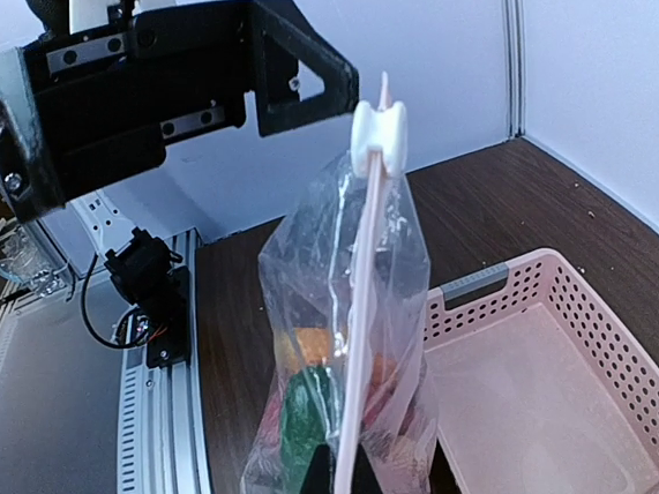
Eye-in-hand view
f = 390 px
- Camera distance of the spot at pixel column 447, row 96?
A. 715 mm
B. 1420 mm
- A
- What's the range from the camera to the spot at pixel column 619, row 469?
A. 261 mm
B. 176 mm
C. 387 mm
D. 573 mm
- A
- So which is further, the spot at pixel column 504, row 171 or the spot at pixel column 113, row 278?
A. the spot at pixel column 504, row 171
B. the spot at pixel column 113, row 278
- A
- Depth to the spot at pixel column 323, row 24, please.
A. 810 mm
B. 575 mm
- B
